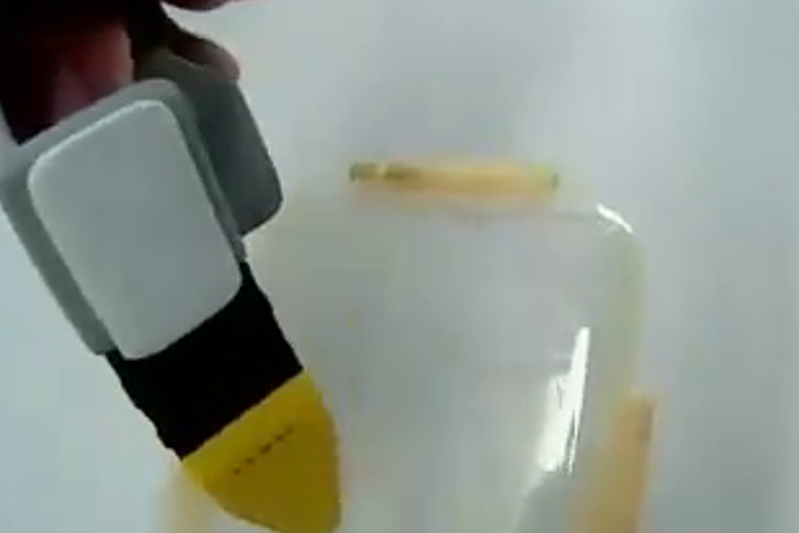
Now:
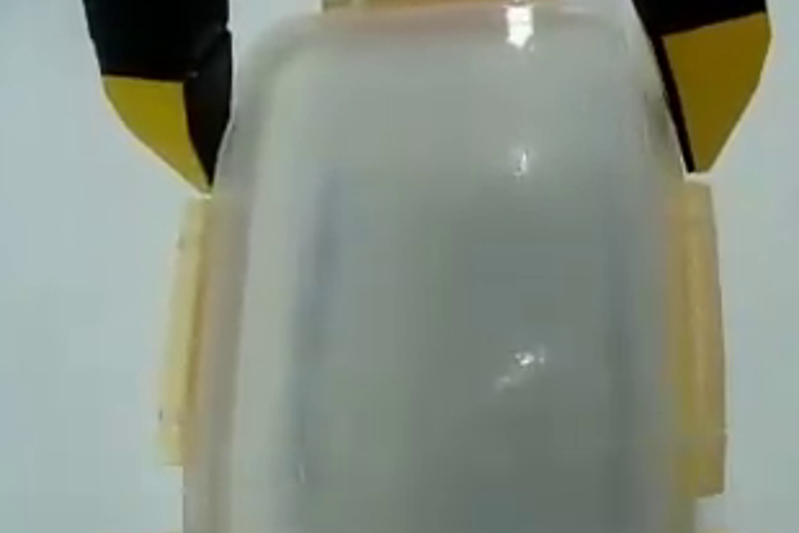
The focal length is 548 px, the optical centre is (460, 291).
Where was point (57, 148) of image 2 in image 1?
[58, 334]
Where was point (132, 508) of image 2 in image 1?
out of view
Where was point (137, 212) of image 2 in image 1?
[102, 445]
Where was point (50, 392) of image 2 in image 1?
out of view
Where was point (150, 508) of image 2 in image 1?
out of view
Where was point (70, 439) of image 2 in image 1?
out of view
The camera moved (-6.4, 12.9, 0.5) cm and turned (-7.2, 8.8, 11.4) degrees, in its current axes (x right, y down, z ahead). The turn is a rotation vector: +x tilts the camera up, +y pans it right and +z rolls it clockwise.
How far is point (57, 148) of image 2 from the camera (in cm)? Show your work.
Match in image 1: (58, 334)
Lens distortion: too large to triangulate
Depth by eye ≈ 23.6 cm
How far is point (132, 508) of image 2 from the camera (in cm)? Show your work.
Match in image 1: out of view, so can't triangulate
Depth by eye ≈ 18.2 cm
